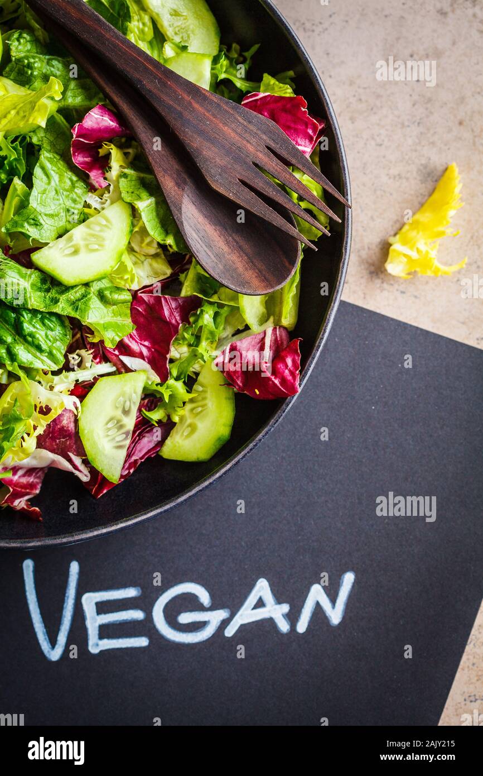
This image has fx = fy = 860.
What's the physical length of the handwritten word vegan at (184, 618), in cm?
14.7 cm
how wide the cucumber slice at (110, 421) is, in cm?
2.2 cm
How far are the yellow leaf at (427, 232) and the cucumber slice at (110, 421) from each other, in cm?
16.8 cm
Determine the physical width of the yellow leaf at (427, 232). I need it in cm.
3.2 cm
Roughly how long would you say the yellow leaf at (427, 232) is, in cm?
5.5 cm
